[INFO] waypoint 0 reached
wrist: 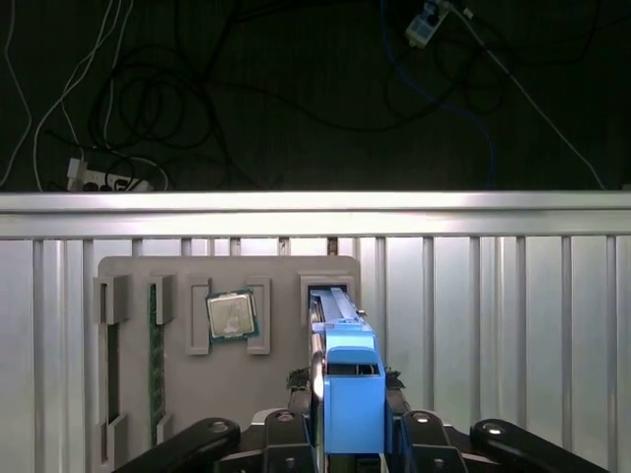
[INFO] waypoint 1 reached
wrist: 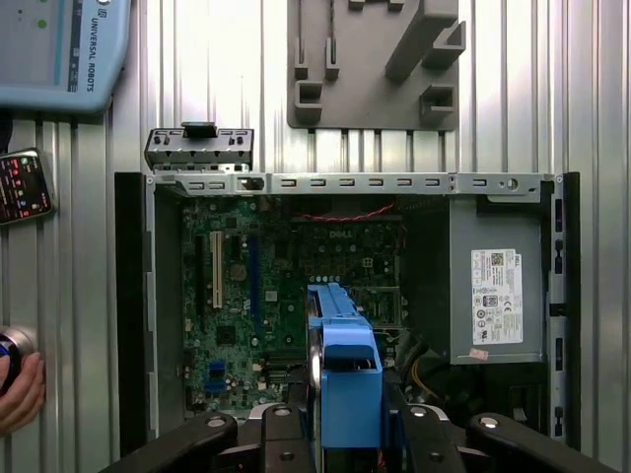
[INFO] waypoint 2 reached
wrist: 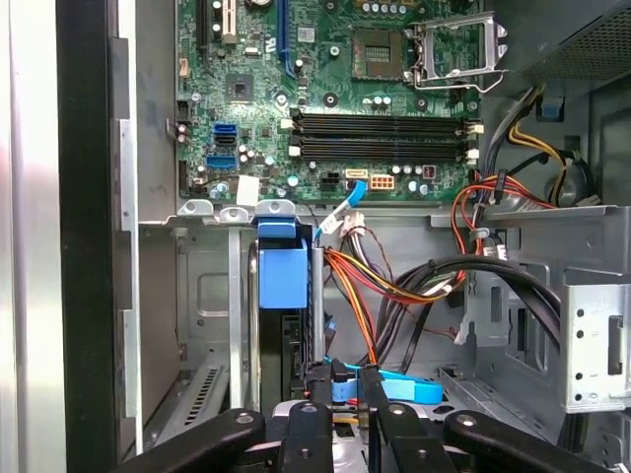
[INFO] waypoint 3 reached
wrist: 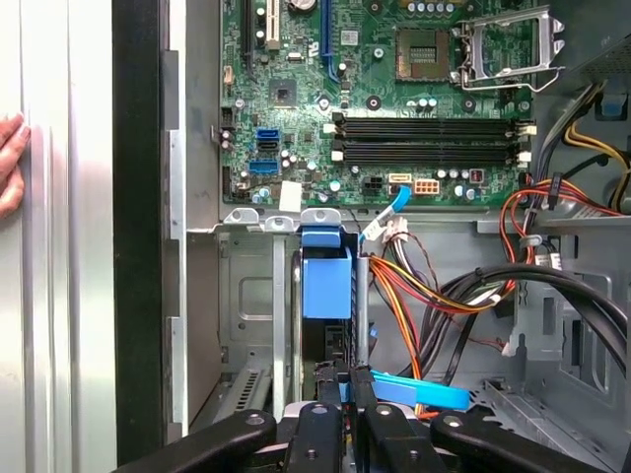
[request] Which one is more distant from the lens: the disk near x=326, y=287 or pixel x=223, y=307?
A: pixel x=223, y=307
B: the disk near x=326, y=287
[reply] A
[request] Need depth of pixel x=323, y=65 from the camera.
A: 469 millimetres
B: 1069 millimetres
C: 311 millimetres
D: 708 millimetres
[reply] C
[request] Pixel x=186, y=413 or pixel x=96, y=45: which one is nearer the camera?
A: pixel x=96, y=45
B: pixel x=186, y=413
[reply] B
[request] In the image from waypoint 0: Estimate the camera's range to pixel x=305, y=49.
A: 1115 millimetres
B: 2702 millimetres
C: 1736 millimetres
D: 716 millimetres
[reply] A
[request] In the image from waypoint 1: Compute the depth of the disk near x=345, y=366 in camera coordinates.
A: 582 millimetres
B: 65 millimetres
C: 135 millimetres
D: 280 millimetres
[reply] C
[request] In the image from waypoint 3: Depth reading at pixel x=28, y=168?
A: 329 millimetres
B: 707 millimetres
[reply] A
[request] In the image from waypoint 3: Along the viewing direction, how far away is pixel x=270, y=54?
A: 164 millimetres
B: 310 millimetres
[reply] B
